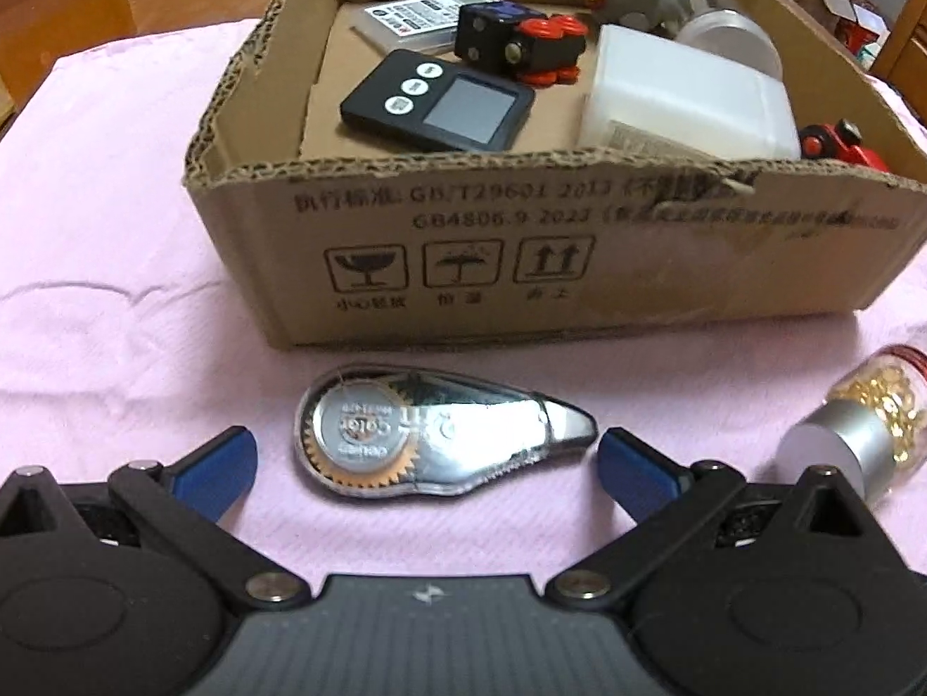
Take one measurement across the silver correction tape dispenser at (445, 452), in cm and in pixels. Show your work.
Physical span ~ 3.6 cm
Endpoints: (444, 497), (449, 374)
Span in pixels = sqrt((449 - 444)**2 + (497 - 374)**2) = 123 px
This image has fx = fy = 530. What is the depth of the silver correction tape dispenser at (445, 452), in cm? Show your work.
Distance from the camera = focal length * physical span / span in pixels = 530 * 3.6 / 123 = 15.5 cm
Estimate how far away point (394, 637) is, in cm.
5.0
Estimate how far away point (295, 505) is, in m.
0.139
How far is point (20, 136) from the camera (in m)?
0.245
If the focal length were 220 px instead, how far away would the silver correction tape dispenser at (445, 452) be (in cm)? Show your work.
Distance from the camera = focal length * physical span / span in pixels = 220 * 3.6 / 123 = 6.4 cm
